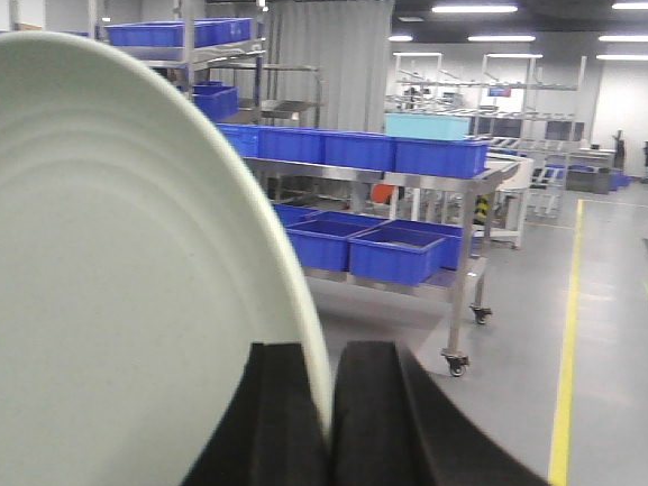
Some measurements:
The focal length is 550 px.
The photo places the green plate at (115,292) at a depth of 16 cm.
Of the surface at (566,358) and the surface at (356,271), the shallower in depth is the surface at (356,271).
Going straight from the surface at (56,75) to the green plate at (115,292) covers 7 cm.
Seen from the camera, of the surface at (210,154) and the surface at (395,157) the further one is the surface at (395,157).
The depth of the surface at (56,75) is 16 cm.
The surface at (540,341) appears at a camera distance of 287 cm.
The segment joining the surface at (566,358) and the surface at (540,341) has a length of 18 cm.
From the surface at (395,157) to the surface at (356,271) it is 49 cm.
